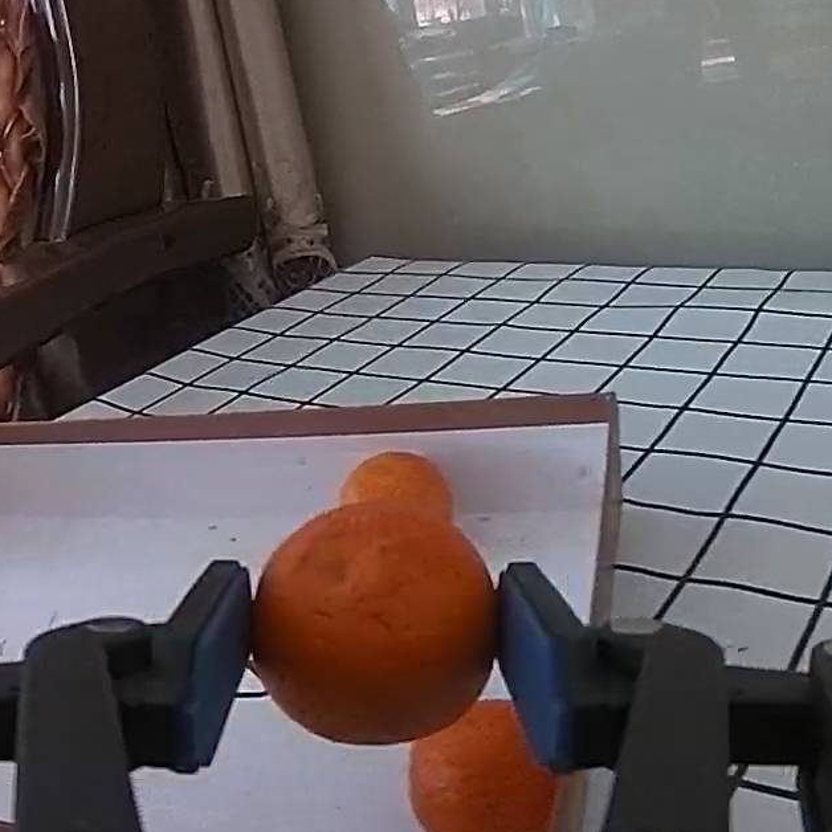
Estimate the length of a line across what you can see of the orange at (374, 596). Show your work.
Actual size ~ 3.2 cm
Edge pixels: (374, 502), (374, 743)
Apparent size = 743 - 502 = 241 px
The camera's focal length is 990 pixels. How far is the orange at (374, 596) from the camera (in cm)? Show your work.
Depth = focal length * actual size / apparent size = 990 * 3.2 / 241 = 13.1 cm
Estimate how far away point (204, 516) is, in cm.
39.4
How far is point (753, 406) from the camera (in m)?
0.406
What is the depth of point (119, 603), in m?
0.346
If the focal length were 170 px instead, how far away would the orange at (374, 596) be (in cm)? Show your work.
Depth = focal length * actual size / apparent size = 170 * 3.2 / 241 = 2.3 cm
